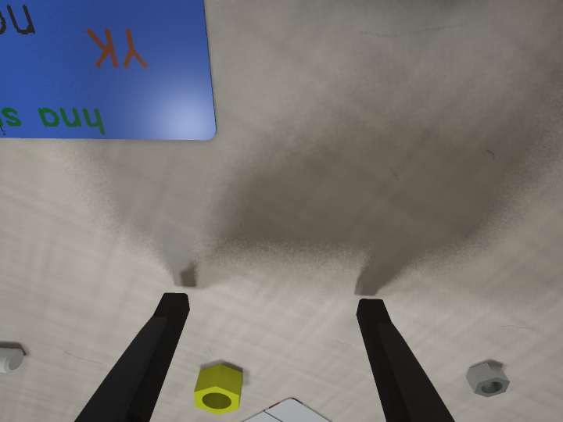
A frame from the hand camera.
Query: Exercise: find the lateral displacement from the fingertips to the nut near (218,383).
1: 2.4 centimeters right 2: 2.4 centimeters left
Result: 2
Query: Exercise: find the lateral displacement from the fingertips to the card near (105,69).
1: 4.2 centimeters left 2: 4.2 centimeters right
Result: 1
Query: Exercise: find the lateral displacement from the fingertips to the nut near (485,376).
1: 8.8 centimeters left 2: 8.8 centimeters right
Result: 2
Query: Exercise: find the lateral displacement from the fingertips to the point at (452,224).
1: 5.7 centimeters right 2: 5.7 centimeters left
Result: 1
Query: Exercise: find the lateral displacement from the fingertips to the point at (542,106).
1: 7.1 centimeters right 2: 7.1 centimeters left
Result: 1
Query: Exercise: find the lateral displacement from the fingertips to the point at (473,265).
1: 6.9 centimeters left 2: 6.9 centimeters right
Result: 2
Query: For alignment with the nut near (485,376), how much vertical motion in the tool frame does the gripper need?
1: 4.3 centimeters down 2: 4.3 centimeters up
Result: 1
